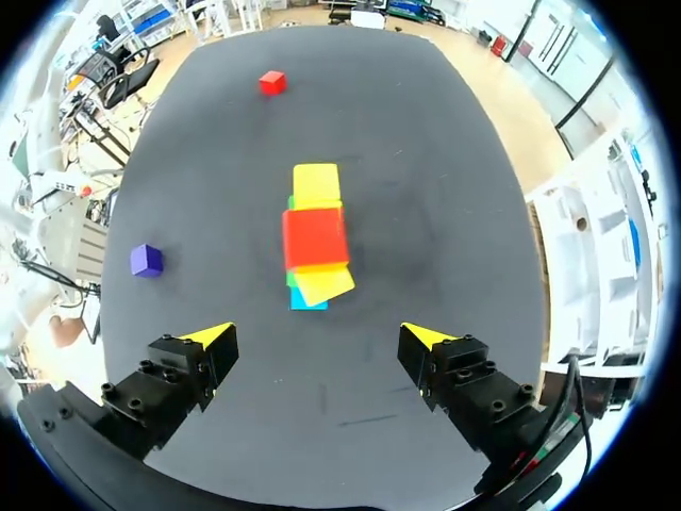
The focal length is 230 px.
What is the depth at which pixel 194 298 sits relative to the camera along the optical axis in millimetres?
214

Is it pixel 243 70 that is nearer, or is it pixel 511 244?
pixel 511 244

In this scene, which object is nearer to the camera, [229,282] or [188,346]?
[188,346]

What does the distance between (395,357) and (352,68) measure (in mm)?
448

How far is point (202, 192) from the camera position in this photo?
9.65 inches

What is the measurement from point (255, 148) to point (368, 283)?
0.704 ft

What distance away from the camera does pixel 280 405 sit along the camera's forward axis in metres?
0.188

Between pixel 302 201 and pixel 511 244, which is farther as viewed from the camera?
pixel 511 244

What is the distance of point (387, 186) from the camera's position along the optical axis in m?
0.248

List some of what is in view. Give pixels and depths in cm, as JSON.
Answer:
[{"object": "red cube", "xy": [316, 237], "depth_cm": 11.0}]

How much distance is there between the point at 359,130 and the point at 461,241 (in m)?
0.192

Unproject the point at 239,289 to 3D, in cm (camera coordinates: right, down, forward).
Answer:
(-8.9, 4.2, 21.8)

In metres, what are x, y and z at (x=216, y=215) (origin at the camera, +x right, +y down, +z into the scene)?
(-0.127, -0.038, 0.237)

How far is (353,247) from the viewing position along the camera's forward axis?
0.755 ft

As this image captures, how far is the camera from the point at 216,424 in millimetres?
177

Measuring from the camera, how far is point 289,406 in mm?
189

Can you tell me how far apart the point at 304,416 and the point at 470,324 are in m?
0.209

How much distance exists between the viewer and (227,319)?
0.210 meters
